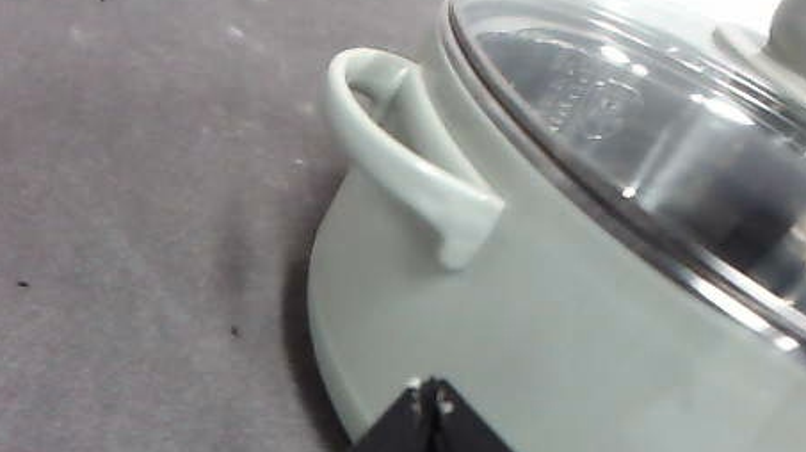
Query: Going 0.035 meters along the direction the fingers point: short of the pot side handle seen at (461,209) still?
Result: Yep.
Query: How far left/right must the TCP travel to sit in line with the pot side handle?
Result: 0.008 meters to the right.
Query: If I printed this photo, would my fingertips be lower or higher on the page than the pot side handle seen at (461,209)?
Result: Lower.
